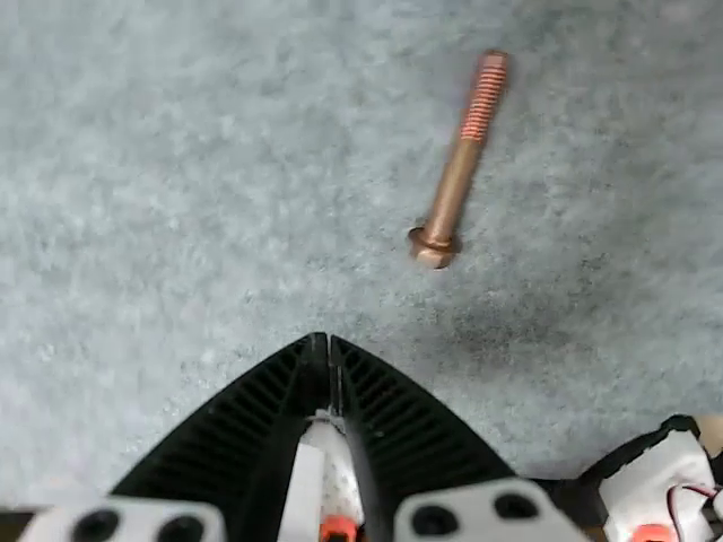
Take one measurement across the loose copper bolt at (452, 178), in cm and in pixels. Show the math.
Real size ≈ 7.5 cm
Opposite edges: (426, 264), (492, 51)
Size in pixels = √((492 − 426)² + (264 − 51)²) = 223 px
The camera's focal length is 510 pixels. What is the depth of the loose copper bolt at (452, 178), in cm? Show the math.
Depth = focal length × real size ÷ size in pixels = 510 × 7.5 ÷ 223 = 17.2 cm
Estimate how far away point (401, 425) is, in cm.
9.5
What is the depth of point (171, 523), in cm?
7.1
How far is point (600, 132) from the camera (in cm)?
17.5
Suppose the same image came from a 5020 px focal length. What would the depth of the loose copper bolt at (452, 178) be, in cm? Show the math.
Depth = focal length × real size ÷ size in pixels = 5020 × 7.5 ÷ 223 = 168.8 cm
